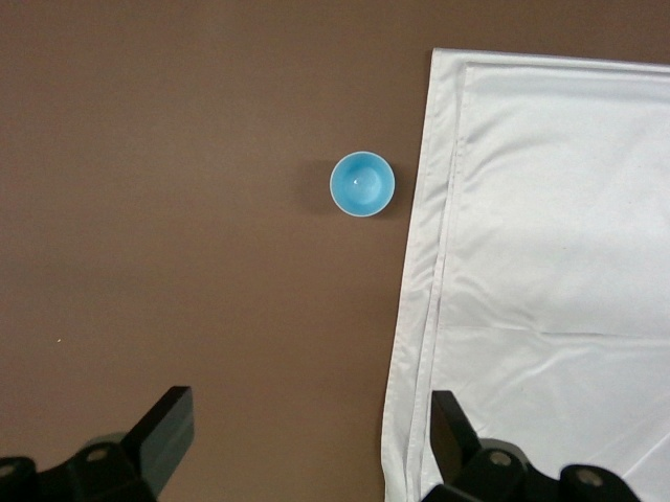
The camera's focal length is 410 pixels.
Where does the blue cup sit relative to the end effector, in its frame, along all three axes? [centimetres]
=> right by 4.2 centimetres, then up by 13.3 centimetres, then forward by 40.9 centimetres
